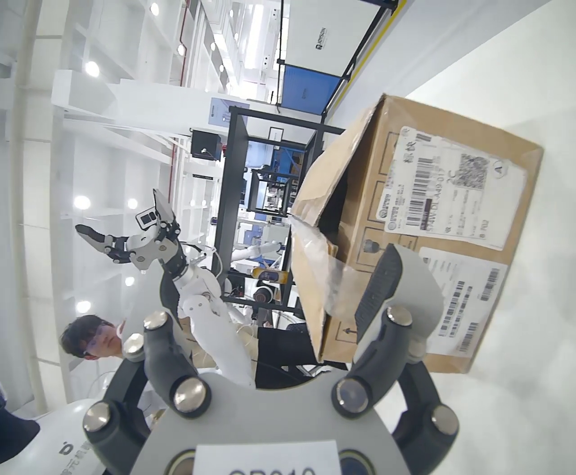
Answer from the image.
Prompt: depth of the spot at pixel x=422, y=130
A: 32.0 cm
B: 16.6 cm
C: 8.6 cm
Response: B

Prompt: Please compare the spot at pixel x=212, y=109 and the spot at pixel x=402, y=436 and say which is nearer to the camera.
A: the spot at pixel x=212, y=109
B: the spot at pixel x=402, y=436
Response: B

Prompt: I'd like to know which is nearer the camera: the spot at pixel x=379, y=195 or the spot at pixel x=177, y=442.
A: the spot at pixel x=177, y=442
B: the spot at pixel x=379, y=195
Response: A

